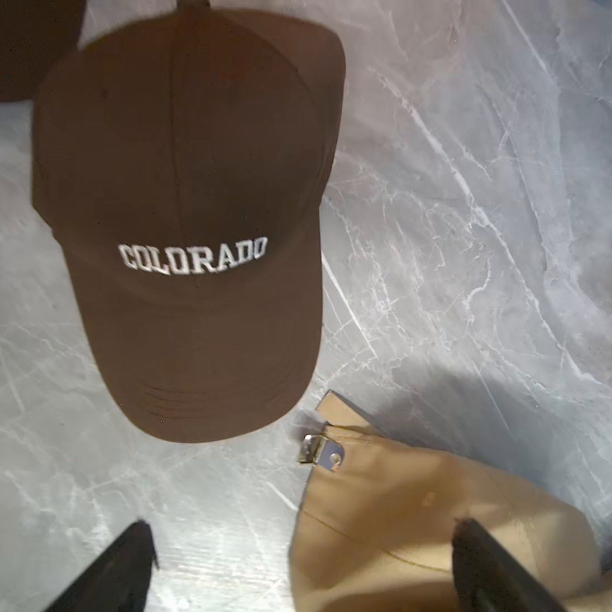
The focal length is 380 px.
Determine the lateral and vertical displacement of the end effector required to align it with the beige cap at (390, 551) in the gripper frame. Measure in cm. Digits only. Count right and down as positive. (4.6, 10.8)
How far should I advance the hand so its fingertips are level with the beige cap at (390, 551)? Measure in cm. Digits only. 7.0
